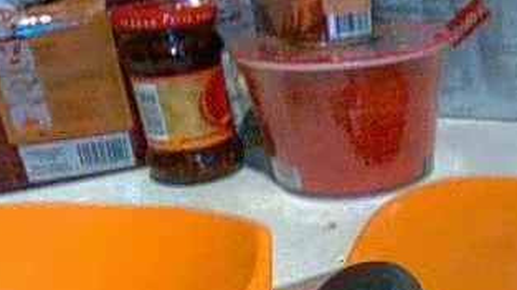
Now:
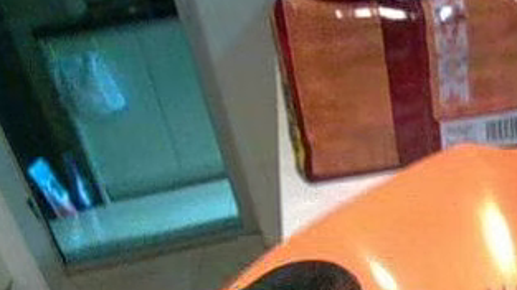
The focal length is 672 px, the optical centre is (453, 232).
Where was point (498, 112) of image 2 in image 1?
[89, 136]
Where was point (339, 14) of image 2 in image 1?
out of view
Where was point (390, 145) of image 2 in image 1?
out of view
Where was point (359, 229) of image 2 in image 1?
out of view
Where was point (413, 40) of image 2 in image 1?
out of view
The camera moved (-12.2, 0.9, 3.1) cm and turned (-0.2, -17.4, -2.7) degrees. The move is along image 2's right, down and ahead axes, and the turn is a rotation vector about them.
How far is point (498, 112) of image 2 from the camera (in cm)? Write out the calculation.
Same point in image 1: (89, 136)
Lens distortion: small
With the camera's turn undone = (89, 136) rotated by (0.2, 17.4, 2.7) degrees = (326, 133)
Parallax in x = 326 - 498 = -172 px
Pixels from centre = 326 - 453 = -127 px
Depth = (focal length * move right - pixels from centre * move ahead) / parallax = (672 * (-12.2) - (-127) * 3.1) / (-172) = (-8198.4 - (-393.7)) / (-172) = -7804.7 / (-172) = 45.4 cm
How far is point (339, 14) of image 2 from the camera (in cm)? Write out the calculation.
Same point in image 1: out of view, so can't triangulate
Estimated depth ≈ 40.6 cm
